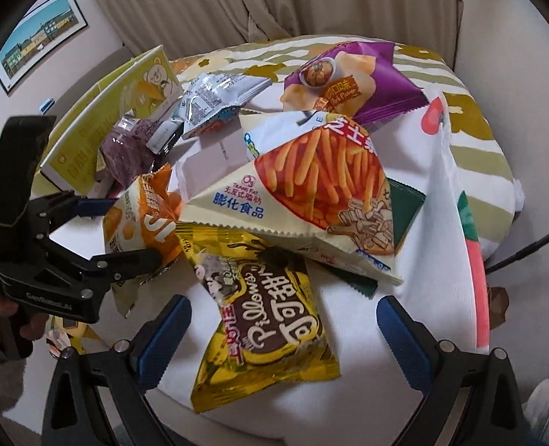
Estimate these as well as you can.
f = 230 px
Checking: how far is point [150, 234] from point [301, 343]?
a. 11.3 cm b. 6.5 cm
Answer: a
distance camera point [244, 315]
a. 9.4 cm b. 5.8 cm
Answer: a
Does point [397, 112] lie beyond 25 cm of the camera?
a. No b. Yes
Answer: a
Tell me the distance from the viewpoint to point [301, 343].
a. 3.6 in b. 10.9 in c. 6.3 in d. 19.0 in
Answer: a
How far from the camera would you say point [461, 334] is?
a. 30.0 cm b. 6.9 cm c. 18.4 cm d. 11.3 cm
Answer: b
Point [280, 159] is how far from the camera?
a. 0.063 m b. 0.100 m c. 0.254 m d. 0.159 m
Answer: b
